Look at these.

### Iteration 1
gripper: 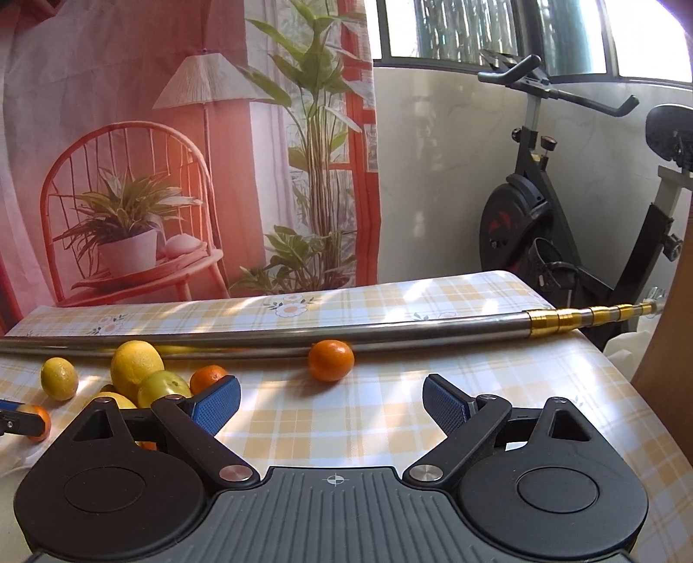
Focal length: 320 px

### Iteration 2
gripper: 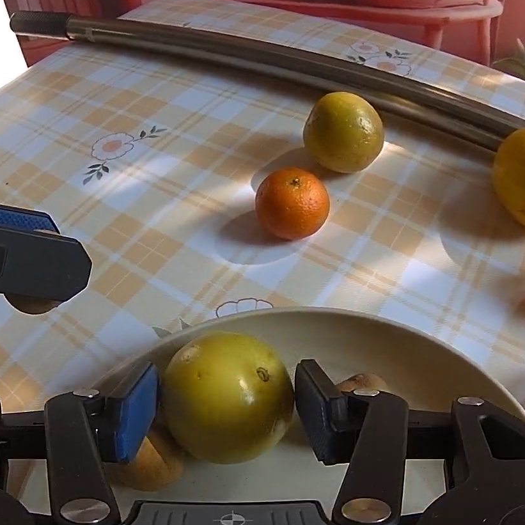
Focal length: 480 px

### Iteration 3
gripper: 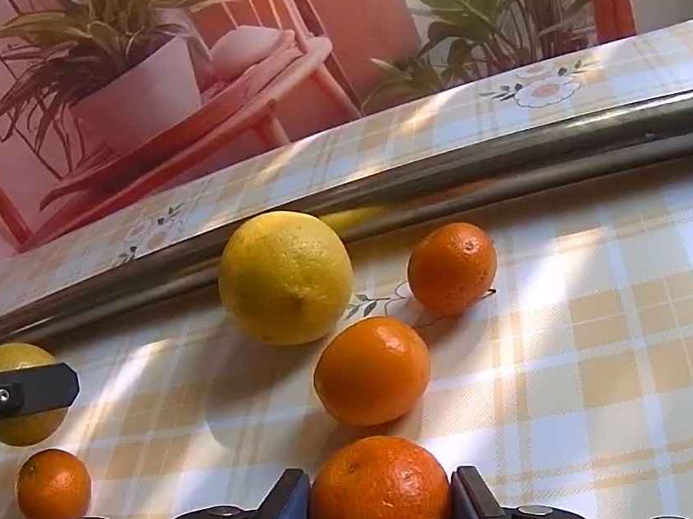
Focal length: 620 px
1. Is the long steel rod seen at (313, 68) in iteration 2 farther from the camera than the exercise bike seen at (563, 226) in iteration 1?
no
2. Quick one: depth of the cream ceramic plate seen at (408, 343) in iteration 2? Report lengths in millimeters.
174mm
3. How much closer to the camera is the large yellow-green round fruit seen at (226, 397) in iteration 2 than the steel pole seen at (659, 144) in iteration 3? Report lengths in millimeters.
105mm
